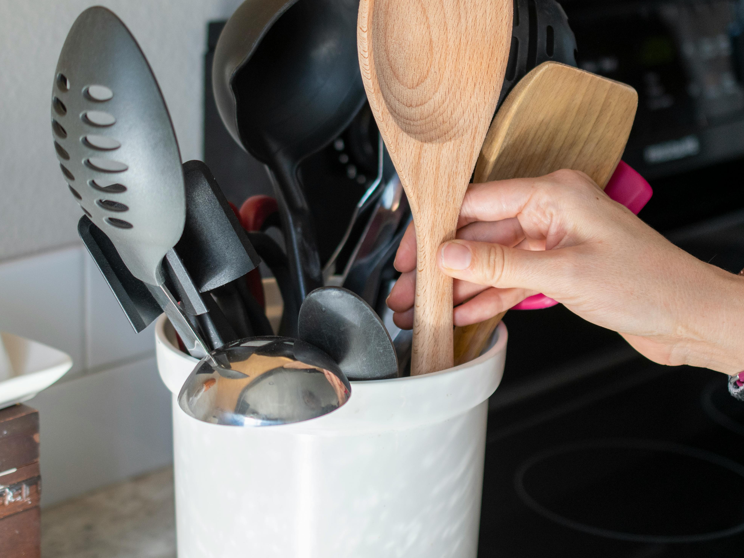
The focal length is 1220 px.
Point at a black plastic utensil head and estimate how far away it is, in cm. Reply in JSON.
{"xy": [118, 141], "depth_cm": 47.8}
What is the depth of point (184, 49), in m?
0.739
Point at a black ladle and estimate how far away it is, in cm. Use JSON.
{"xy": [290, 89], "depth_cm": 62.0}
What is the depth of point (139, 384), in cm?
76.1
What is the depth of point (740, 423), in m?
0.868
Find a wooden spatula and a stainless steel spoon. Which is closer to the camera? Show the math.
Wooden spatula: pixel (436, 89), depth ≈ 55.0 cm
Stainless steel spoon: pixel (264, 384), depth ≈ 48.3 cm
Compare the depths: 48.3 < 55.0
Closer to the camera: stainless steel spoon
